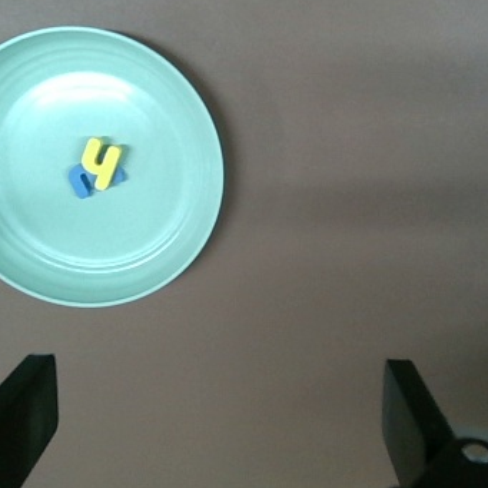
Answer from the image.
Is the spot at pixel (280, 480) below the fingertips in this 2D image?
Yep.
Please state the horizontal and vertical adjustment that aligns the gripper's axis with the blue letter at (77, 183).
Go 11.8 cm to the left and 3.6 cm up.
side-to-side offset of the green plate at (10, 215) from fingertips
17.2 cm to the left, more or less.
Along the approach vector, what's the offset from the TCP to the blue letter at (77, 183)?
I'd say 23.8 cm.
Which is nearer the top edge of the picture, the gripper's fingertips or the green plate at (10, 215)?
The green plate at (10, 215) is nearer the top of the picture than the gripper's fingertips.
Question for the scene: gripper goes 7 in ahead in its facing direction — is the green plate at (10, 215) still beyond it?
yep
